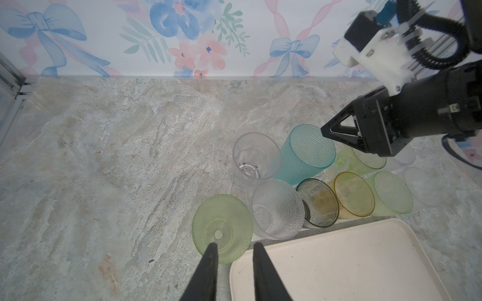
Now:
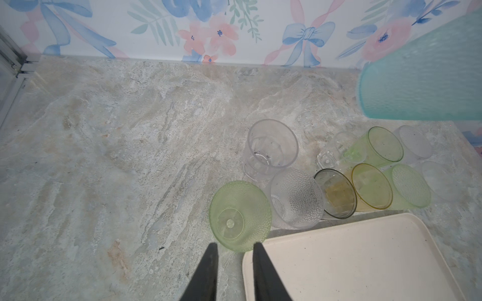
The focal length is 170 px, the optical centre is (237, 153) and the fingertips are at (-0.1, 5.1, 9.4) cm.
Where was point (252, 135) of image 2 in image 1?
[238, 147]
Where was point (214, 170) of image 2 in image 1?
[203, 182]
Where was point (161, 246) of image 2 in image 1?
[151, 258]
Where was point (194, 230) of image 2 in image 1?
[183, 242]
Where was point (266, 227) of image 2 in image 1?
[248, 238]
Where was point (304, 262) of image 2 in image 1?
[292, 270]
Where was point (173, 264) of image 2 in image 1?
[162, 276]
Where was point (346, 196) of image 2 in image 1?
[330, 204]
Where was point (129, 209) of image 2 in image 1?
[120, 224]
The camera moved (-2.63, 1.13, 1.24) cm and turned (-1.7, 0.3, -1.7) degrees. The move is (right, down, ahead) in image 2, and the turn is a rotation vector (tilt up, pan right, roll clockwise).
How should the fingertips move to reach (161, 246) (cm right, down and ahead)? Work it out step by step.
Same point in image 1: (151, 258)
Lens distortion: small
Corrected for the turn = (151, 258) rotated by (1.7, -0.3, 1.7) degrees = (148, 249)
Parallax in x = 148 - 161 = -13 px
Pixels from centre = 148 - 237 = -89 px
Depth = (focal length · move right - pixels from centre · move ahead) / parallax = (170 · (-2.63) - (-89) · 1.24) / (-13) = (-447.1 - (-110.36)) / (-13) = -336.74 / (-13) = 25.9 cm
Right of the camera ≈ -11.6 cm
Down from the camera ≈ 13.2 cm
From the fingertips = (right, down, depth) - fingertips = (-11.6, 13.2, 25.9) - (-0.1, 5.1, 9.4) = (-11.5, 8.1, 16.5) cm
If I closed now, would that point be between the fingertips? no
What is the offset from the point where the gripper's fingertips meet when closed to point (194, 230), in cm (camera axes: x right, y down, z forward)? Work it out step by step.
Same point in image 1: (183, 242)
Lens distortion: small
Corrected for the turn = (183, 242) rotated by (1.7, -0.3, 1.7) degrees = (180, 234)
Parallax in x = 180 - 194 = -14 px
Pixels from centre = 180 - 237 = -57 px
Depth = (focal length · move right - pixels from centre · move ahead) / parallax = (170 · (-2.63) - (-57) · 1.24) / (-14) = (-447.1 - (-70.68)) / (-14) = -376.42 / (-14) = 26.9 cm
Right of the camera ≈ -6.8 cm
Down from the camera ≈ 11.3 cm
From the fingertips = (right, down, depth) - fingertips = (-6.8, 11.3, 26.9) - (-0.1, 5.1, 9.4) = (-6.7, 6.2, 17.5) cm
If I closed now, would that point be between the fingertips? no
